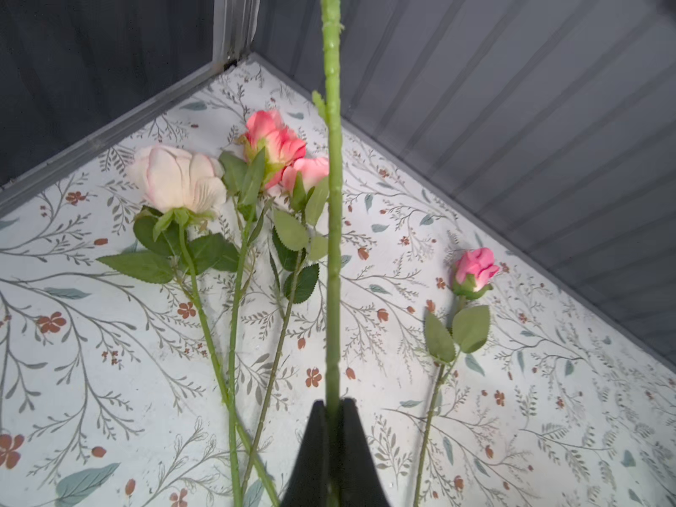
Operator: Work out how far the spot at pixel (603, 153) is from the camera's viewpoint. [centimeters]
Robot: Maybe 38.2 cm.
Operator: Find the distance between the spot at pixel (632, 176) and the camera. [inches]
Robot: Roughly 15.2 in from the viewpoint.
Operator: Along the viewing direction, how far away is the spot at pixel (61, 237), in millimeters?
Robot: About 232 mm.
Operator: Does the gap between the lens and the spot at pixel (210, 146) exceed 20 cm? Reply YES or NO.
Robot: YES
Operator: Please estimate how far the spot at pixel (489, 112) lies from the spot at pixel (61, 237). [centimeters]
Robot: Just about 50.3 cm.
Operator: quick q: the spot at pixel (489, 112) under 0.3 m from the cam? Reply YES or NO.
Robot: NO
